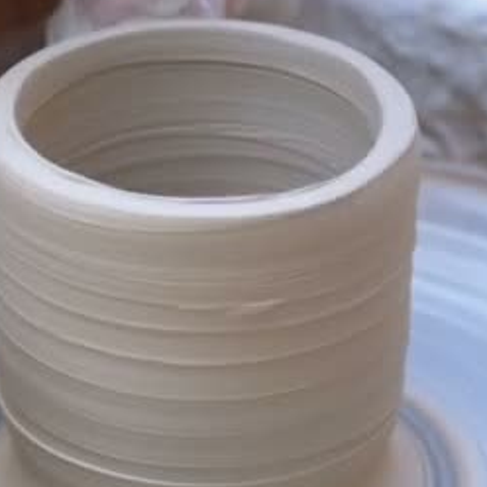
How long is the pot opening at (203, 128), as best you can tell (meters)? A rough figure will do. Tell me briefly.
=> Looks like 0.07 m.
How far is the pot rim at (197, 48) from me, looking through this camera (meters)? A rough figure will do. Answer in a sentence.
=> I'd say 0.44 m.
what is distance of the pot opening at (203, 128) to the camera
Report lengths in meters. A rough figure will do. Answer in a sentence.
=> It's 0.45 m away.
